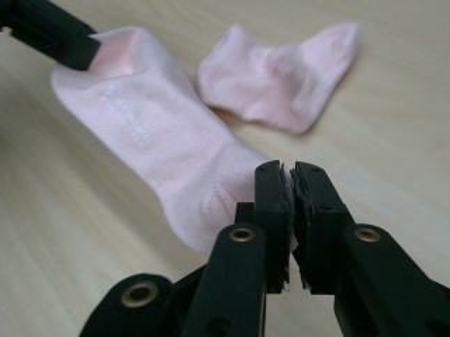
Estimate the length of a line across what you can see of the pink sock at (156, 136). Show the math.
True size ≈ 4.4 cm
Edges: (127, 163), (197, 100)
Size in the image = sqrt((197 - 127)^2 + (163 - 100)^2) = 94 px
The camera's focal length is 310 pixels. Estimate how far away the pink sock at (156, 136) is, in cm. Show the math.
Depth = focal length * true size / size in the image = 310 * 4.4 / 94 = 14.5 cm
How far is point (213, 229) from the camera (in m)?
0.113
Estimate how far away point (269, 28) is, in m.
0.253
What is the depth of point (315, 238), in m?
0.072
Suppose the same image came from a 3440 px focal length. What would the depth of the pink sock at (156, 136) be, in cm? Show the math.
Depth = focal length * true size / size in the image = 3440 * 4.4 / 94 = 161.0 cm
